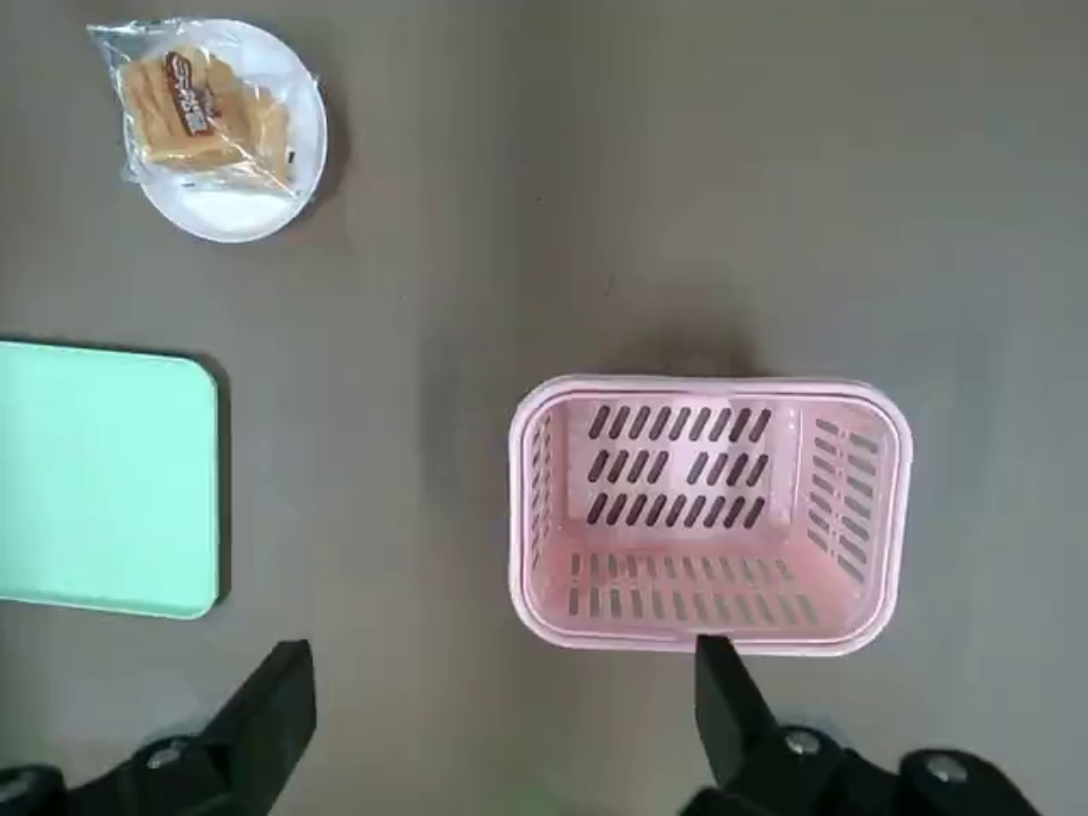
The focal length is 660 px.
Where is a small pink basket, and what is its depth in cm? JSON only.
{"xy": [685, 509], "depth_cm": 61.3}
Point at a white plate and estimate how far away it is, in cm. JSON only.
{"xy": [225, 216], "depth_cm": 59.5}
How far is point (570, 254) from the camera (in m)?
0.58
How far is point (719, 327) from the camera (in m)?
0.58
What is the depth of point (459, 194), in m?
0.58
